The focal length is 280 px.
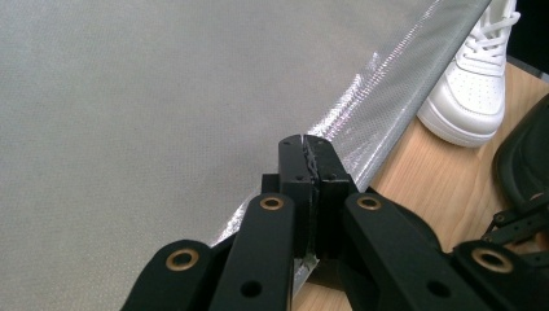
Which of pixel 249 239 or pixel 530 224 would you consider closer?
pixel 249 239

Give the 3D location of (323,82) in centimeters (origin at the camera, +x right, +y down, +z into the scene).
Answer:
(2.8, -4.2, 16.2)

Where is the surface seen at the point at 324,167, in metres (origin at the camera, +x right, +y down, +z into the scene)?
(0.015, 0.004, 0.087)

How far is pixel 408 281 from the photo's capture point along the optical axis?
0.164 feet

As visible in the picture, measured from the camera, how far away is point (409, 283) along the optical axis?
0.050 m

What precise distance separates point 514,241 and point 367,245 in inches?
13.26

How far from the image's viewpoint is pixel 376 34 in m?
0.168

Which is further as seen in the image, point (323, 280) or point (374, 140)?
point (323, 280)

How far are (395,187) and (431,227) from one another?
5.7cm

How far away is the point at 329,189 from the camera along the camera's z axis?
0.081m

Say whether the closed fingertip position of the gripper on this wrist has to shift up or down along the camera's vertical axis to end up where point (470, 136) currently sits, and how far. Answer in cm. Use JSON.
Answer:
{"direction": "up", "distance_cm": 2.4}

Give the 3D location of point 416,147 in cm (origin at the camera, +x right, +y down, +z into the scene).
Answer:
(17.9, -1.1, 35.5)

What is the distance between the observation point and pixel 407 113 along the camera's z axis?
127 mm

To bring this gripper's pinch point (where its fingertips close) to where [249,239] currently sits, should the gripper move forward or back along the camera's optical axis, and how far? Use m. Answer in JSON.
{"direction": "back", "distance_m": 0.049}

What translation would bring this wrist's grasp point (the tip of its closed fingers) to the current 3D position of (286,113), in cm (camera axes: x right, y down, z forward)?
(-0.3, -2.5, 4.2)

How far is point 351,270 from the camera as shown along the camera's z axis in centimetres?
7.5

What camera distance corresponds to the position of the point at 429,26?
6.25 inches

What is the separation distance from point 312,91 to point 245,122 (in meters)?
0.043

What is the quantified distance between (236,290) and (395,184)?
1.038 feet

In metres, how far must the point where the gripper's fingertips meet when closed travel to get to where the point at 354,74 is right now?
0.076

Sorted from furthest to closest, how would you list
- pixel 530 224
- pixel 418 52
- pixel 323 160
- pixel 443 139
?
pixel 443 139
pixel 530 224
pixel 418 52
pixel 323 160

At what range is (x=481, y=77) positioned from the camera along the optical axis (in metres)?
0.331

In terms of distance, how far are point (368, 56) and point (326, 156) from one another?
0.097 m

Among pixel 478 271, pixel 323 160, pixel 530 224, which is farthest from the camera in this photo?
pixel 530 224

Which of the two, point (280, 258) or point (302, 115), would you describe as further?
point (302, 115)

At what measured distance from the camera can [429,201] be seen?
324 mm

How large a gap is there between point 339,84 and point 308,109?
0.024m
